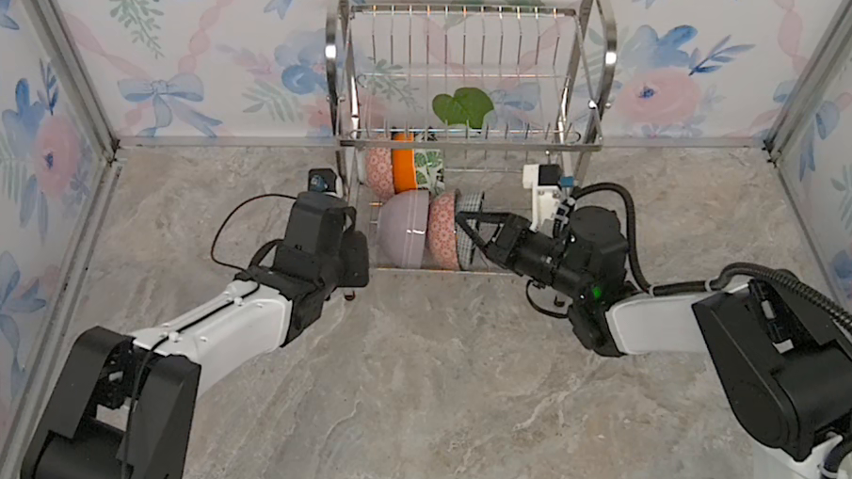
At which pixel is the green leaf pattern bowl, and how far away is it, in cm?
(431, 167), 111.7 cm
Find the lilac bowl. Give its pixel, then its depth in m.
(404, 221), 0.942 m
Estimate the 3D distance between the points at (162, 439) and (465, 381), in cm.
54.6
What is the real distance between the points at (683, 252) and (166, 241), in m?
0.806
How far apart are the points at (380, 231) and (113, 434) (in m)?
0.508
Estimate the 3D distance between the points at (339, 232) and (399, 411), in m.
0.296
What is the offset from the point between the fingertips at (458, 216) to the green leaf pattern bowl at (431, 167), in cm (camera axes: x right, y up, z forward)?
-2.9, 7.9, 17.6
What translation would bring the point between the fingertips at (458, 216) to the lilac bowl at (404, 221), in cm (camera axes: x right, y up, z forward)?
-7.3, -0.6, 0.1
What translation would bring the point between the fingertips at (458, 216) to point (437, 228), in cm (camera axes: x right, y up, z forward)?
-2.9, -1.5, 0.3
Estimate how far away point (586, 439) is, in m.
0.901
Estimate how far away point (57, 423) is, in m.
0.488
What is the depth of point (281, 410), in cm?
92.5
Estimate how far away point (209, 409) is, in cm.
92.2
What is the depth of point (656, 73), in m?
1.161
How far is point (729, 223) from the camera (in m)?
1.130
